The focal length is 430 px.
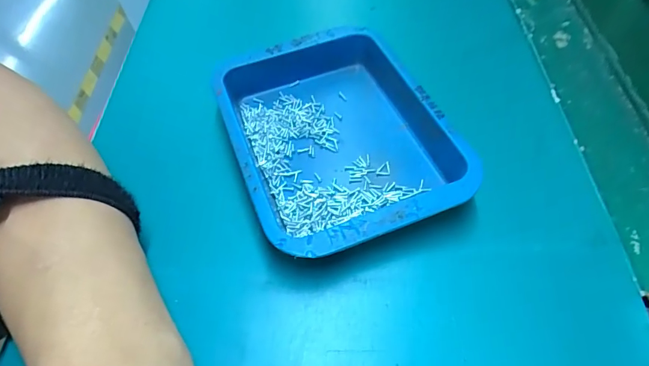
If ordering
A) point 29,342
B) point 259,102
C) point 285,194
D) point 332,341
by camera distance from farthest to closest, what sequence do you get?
point 259,102
point 285,194
point 332,341
point 29,342

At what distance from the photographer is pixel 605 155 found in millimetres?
261

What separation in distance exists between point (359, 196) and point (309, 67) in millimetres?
108

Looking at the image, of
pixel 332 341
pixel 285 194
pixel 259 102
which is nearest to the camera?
pixel 332 341

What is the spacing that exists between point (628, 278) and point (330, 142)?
0.174 m

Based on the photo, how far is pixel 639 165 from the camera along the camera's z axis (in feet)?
0.840

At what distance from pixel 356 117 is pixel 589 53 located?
0.185 m

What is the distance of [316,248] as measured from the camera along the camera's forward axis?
0.202m

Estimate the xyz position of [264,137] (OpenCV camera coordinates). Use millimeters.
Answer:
(-37, -28, 265)

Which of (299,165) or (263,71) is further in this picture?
(263,71)

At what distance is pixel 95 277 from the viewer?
0.553ft

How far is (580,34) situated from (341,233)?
26.0 centimetres

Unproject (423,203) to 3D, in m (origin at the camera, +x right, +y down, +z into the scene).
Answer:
(0.050, 0.010, 0.218)

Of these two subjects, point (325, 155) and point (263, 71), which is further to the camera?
point (263, 71)

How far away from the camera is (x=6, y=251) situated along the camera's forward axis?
0.570 feet

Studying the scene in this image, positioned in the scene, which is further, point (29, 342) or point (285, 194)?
point (285, 194)

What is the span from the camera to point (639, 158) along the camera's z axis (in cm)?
26.0

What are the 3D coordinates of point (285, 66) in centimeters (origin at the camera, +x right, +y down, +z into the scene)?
(-2.6, -7.9, 29.1)

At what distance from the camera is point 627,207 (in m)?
0.240

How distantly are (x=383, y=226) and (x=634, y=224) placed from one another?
14.3 centimetres

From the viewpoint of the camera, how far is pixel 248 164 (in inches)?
9.24

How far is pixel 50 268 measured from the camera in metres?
0.165

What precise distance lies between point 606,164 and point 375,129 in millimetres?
139
